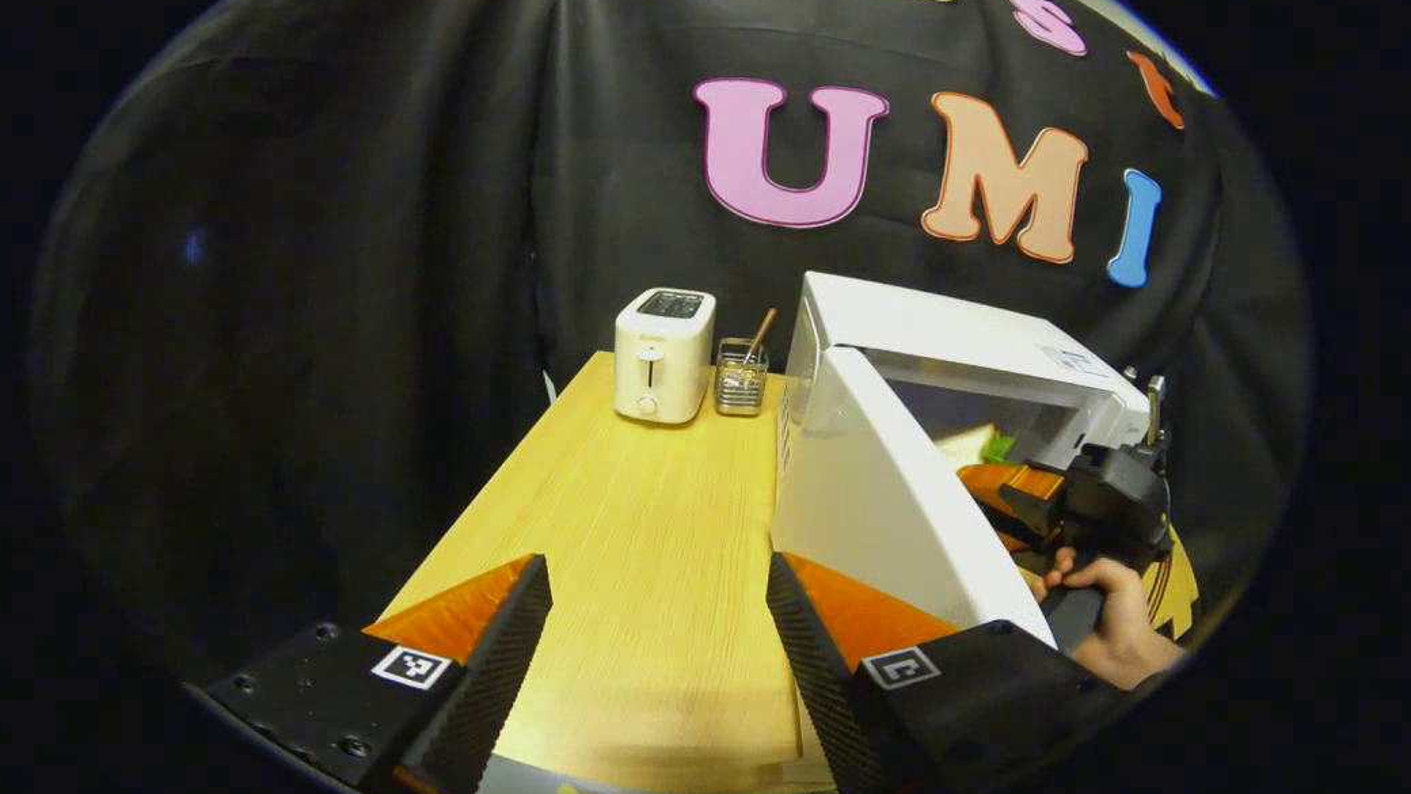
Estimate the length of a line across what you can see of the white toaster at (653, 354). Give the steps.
True size ~ 13.3 cm
Edges: (613, 352), (709, 358)
Size in pixels = sqrt((709 - 613)**2 + (358 - 352)**2) = 96 px
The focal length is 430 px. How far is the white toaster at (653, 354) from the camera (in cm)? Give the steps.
Depth = focal length * true size / size in pixels = 430 * 13.3 / 96 = 59.6 cm
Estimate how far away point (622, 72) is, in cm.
61.2
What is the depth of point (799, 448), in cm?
36.2
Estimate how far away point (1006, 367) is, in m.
0.293
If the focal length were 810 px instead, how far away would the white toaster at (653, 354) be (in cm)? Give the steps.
Depth = focal length * true size / size in pixels = 810 * 13.3 / 96 = 112.2 cm
